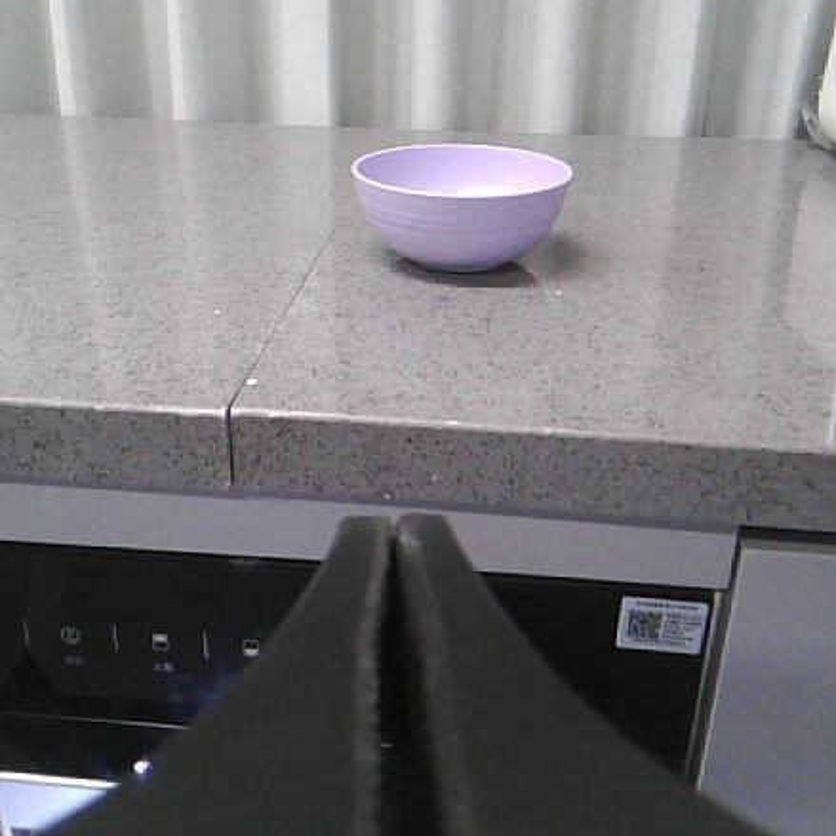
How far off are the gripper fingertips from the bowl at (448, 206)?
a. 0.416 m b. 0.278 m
a
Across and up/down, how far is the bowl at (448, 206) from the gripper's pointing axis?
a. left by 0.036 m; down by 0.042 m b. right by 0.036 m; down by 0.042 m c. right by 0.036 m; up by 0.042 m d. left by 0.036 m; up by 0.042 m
b
